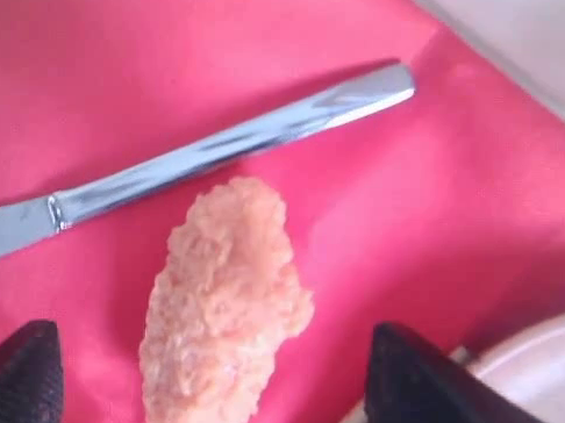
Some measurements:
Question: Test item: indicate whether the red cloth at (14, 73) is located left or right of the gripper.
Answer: left

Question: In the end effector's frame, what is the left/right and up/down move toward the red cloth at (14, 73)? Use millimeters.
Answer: left by 61 mm, then up by 49 mm

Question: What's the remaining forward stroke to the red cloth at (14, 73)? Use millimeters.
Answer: 79 mm

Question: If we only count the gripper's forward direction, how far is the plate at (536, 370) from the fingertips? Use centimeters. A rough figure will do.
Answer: 2 cm

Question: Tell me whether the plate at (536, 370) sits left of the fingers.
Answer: no

